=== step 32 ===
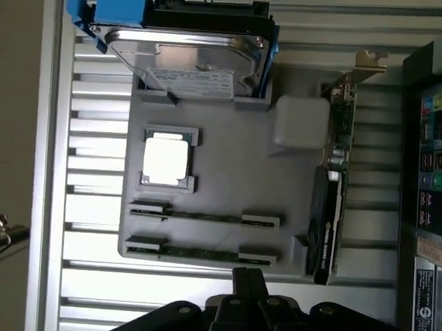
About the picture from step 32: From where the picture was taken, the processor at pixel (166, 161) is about 297 mm away.
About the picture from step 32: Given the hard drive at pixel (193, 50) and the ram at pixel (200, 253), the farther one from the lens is the ram.
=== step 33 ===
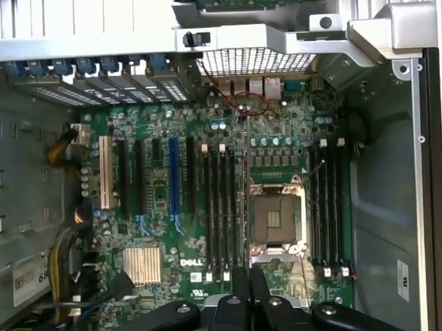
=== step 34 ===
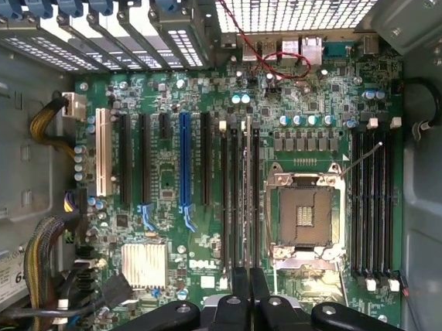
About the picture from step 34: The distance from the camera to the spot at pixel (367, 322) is 86 mm.
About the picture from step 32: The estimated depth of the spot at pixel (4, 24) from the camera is 1220 mm.
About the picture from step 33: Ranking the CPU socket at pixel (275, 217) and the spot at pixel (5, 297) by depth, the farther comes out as the CPU socket at pixel (275, 217).
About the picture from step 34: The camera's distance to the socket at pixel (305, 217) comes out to 295 mm.
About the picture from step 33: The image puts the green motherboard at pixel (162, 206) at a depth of 370 mm.
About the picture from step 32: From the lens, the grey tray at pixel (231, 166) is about 307 mm away.
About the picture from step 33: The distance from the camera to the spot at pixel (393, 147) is 252 mm.
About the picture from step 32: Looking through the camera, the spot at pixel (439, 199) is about 258 mm away.
